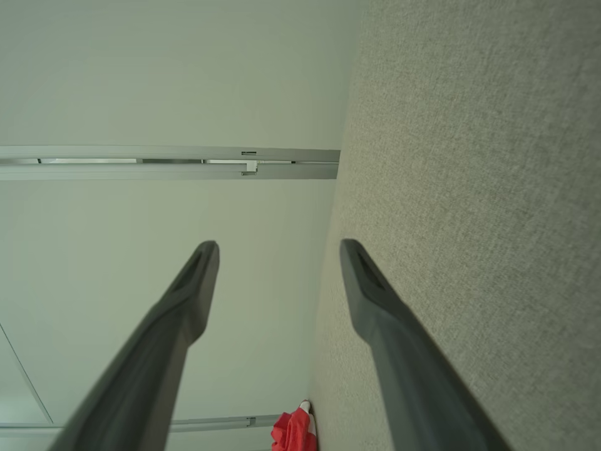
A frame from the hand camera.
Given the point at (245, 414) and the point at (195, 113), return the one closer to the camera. the point at (195, 113)
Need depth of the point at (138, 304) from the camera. 73 cm
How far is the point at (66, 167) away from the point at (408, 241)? 64 cm
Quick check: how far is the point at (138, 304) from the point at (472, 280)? 77 cm
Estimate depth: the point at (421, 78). 22 cm
